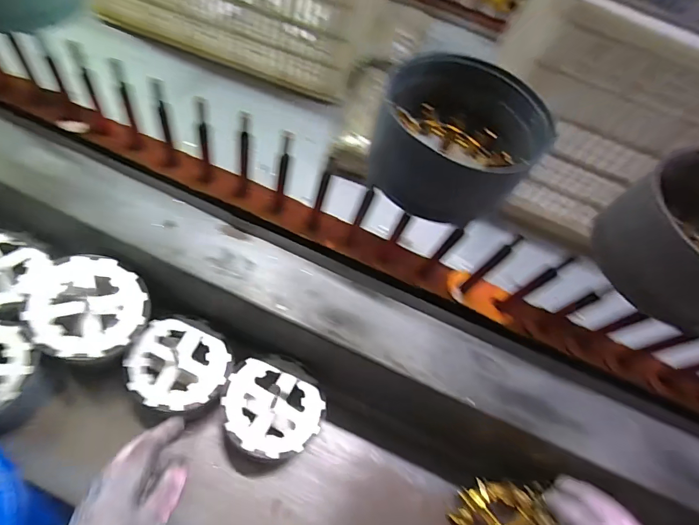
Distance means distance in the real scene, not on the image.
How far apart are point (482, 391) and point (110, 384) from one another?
0.494m

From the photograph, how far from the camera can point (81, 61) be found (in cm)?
42.3

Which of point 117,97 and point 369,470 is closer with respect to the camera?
point 117,97

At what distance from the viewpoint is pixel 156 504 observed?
0.319 m

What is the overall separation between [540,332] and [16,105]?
0.767m

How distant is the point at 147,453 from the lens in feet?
1.104

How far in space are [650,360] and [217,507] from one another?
57.0cm

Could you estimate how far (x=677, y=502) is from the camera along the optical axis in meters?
0.497

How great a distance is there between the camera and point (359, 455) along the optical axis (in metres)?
0.599

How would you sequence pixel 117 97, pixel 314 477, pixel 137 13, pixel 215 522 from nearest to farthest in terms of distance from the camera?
pixel 117 97 < pixel 215 522 < pixel 314 477 < pixel 137 13

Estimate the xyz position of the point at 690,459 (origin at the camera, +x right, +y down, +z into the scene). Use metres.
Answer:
(0.390, 0.229, 0.513)

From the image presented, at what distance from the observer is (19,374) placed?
456 millimetres

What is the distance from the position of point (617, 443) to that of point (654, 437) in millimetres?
45

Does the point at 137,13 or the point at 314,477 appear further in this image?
the point at 137,13

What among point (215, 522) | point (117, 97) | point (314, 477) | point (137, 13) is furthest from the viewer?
point (137, 13)

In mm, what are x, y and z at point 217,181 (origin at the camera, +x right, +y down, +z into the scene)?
(-174, -105, 502)

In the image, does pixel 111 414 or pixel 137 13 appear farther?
pixel 137 13

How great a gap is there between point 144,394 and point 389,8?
0.790 metres

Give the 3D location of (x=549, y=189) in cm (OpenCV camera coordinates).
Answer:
(27.7, -10.3, 60.0)

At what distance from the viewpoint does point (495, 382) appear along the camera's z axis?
1.661ft

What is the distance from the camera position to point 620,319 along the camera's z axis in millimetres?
496

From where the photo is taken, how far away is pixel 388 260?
0.513 m

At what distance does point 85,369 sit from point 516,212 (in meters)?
0.651
